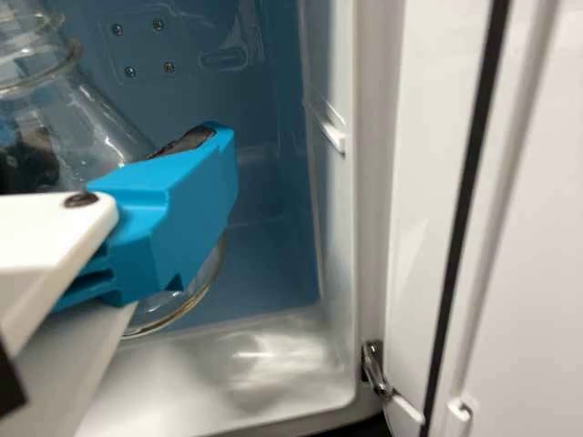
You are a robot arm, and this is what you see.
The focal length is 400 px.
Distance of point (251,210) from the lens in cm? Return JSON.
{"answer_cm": 39.2}

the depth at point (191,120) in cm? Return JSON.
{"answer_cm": 34.6}

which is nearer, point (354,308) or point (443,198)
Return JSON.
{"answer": "point (443,198)"}

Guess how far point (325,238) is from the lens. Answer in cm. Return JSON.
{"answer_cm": 23.8}

